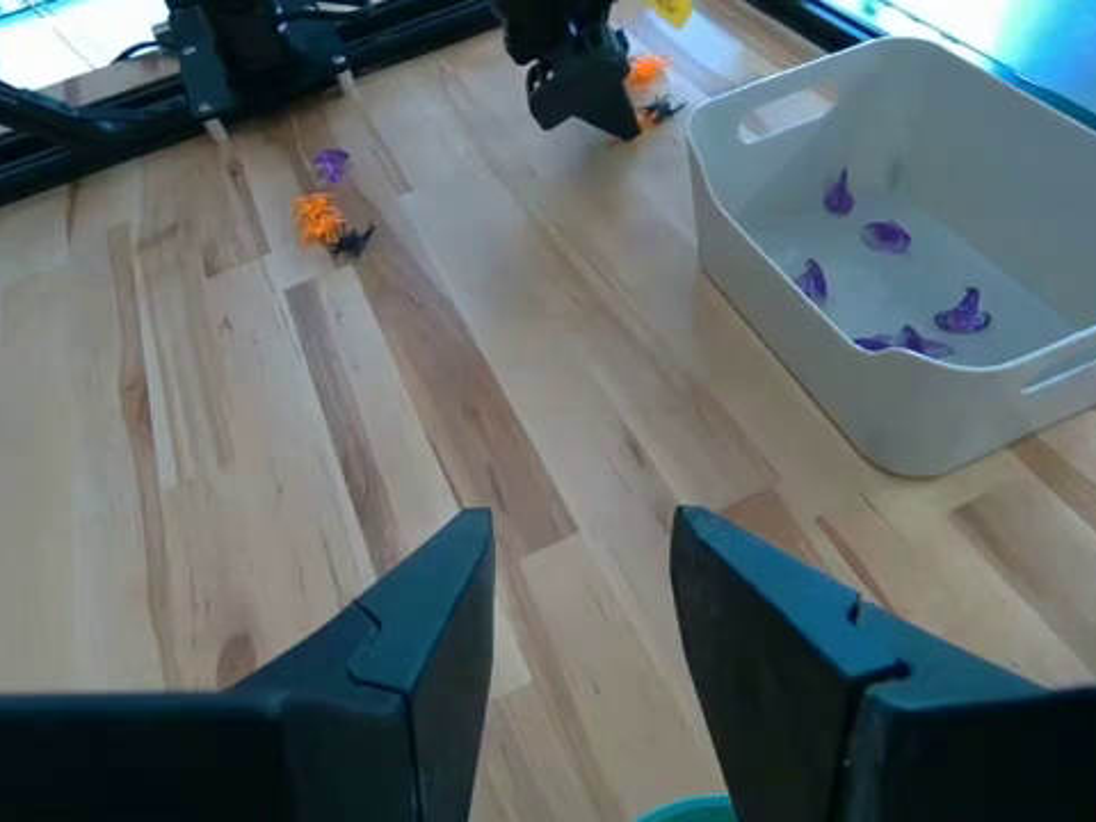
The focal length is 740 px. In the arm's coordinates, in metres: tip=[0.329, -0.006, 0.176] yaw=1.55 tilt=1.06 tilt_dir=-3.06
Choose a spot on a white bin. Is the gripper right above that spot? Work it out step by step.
White bin: at (1044, 218)
Where the gripper would land: (650, 813)
Error right in the picture ≈ 0.206 m
Error up in the picture ≈ 0.228 m
Picture right, in the arm's axes = (cos(yaw), sin(yaw)) = (cos(1.55), sin(1.55)) = (0.021, 1.000)
Picture up, in the arm's axes = (-sin(yaw), cos(yaw)) = (-1.000, 0.021)
Move = error right · picture right + error up · picture up = 0.206 · (0.021, 1.000) + 0.228 · (-1.000, 0.021) = (-0.224, 0.211) m
Goal = tip + move = (0.329, -0.006) + (-0.224, 0.211) = (0.105, 0.205) m
Length of the move = √((-0.224)² + 0.211²) = 0.308 m
Lined up (within 0.02 m)? 0.308 ≥ 0.02, so no
